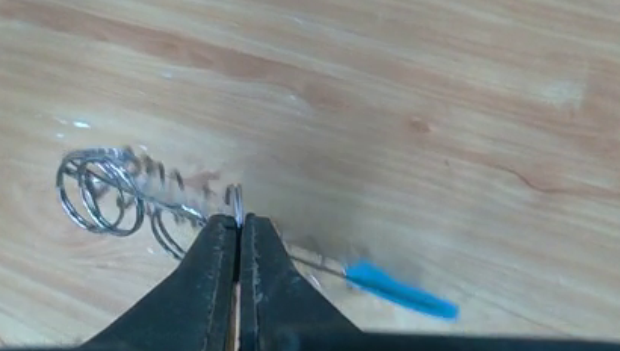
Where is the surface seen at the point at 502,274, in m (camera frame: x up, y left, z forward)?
(-0.045, -0.087, 0.309)

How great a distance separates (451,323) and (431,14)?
14.8 cm

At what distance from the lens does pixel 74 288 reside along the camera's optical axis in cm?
32.9

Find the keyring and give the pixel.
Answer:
[111, 194]

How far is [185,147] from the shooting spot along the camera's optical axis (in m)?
0.33

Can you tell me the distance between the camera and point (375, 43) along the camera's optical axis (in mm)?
327

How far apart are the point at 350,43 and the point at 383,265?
0.11 m

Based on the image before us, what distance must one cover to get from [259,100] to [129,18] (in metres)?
0.09

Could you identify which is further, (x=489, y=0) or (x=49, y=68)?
(x=49, y=68)

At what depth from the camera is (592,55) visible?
31.6cm

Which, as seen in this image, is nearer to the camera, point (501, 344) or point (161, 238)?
point (501, 344)

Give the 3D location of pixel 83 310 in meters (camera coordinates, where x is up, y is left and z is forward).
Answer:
(-0.070, 0.117, 0.327)

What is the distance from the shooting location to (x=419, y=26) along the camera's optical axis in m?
0.33

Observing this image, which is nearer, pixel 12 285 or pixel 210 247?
pixel 210 247

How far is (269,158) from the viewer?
32.6cm

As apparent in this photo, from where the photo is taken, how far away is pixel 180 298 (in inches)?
3.62

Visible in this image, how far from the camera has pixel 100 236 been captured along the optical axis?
331 millimetres

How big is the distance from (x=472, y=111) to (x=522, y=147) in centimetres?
2.8
